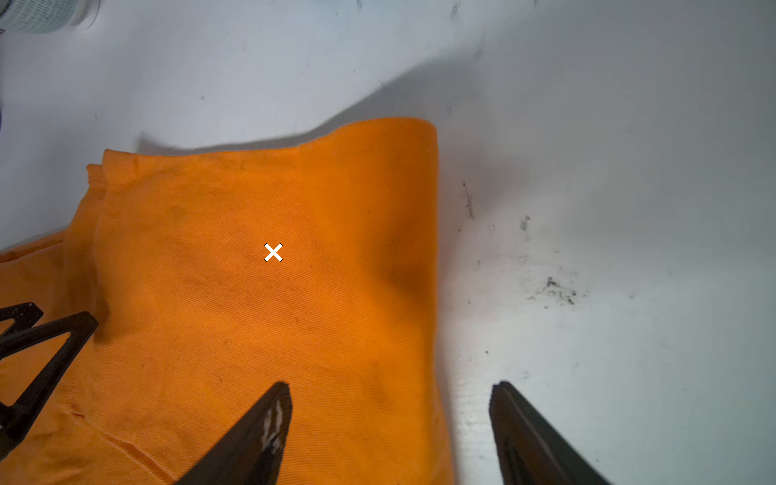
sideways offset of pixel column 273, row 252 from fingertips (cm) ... left 8.2
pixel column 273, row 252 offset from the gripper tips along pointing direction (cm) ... 10.3
